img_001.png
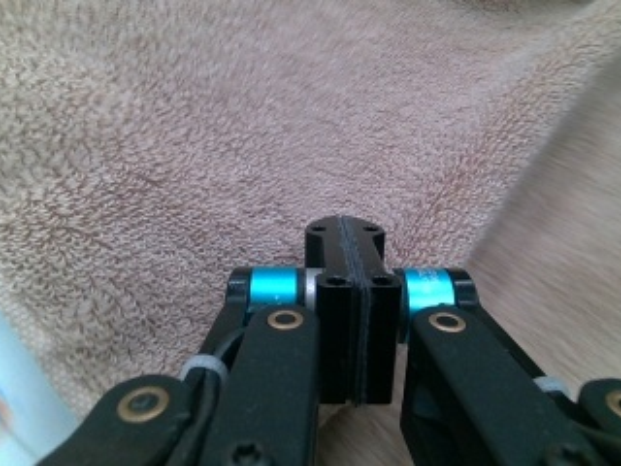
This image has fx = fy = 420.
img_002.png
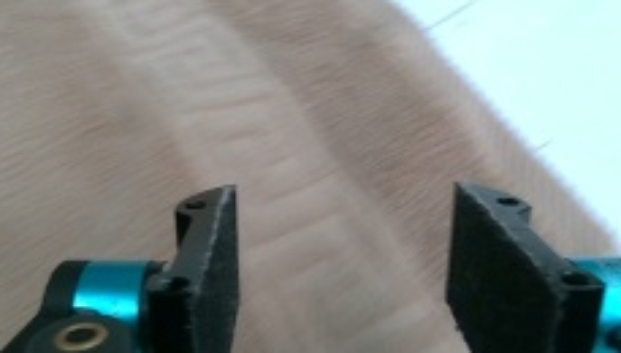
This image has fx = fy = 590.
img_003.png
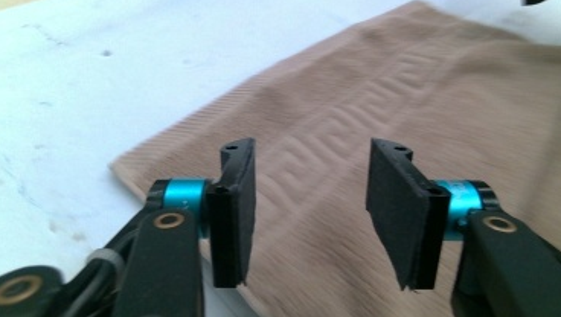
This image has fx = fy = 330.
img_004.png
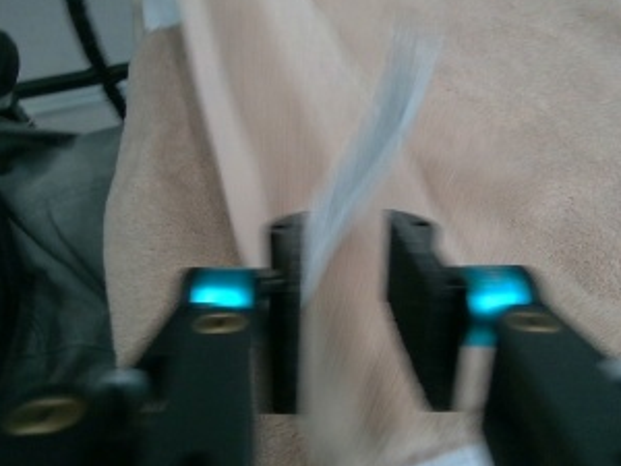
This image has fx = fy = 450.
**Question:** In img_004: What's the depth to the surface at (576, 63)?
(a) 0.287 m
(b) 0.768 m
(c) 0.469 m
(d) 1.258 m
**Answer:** a

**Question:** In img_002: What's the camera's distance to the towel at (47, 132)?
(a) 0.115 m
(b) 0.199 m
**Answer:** b

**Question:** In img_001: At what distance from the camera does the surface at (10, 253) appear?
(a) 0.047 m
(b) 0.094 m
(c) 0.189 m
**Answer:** b

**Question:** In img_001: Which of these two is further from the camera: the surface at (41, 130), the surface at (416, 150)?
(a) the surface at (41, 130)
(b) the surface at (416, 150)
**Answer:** b

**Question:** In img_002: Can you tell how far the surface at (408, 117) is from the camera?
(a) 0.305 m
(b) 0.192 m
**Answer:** b

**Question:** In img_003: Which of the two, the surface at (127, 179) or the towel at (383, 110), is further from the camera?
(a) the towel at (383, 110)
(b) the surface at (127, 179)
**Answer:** a

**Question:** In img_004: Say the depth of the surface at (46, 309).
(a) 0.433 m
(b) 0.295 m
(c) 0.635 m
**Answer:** b

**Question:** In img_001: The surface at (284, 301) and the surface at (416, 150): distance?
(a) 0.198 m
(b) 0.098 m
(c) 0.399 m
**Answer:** b

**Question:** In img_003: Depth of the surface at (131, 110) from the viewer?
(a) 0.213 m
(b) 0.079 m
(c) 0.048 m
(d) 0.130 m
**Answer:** a

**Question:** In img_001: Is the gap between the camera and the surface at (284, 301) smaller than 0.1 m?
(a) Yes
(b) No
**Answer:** a

